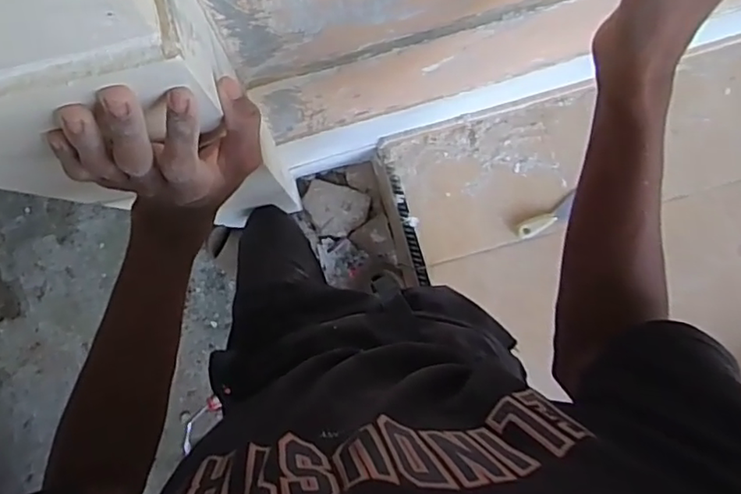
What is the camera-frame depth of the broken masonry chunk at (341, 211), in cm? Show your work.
Edges: (302, 204), (371, 204)
True size parallel to the image plane ≈ 16.8 cm
Size in pixels = 371 - 302 = 69 px
Focal length ≈ 600 px
Depth = focal length * true size / size in pixels = 600 * 16.8 / 69 = 146.1 cm
